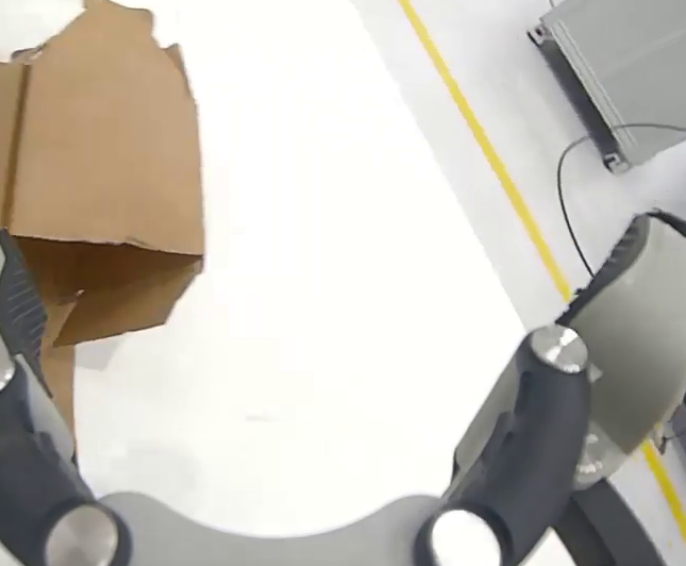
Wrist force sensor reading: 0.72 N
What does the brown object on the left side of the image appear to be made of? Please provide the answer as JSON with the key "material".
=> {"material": "cardboard"}
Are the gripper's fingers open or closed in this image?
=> Open
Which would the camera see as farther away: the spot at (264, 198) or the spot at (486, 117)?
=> the spot at (486, 117)
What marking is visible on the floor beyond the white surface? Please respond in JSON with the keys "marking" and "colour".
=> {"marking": "straight line", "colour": "yellow"}
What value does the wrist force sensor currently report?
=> The wrist force sensor reports 0.72 N.
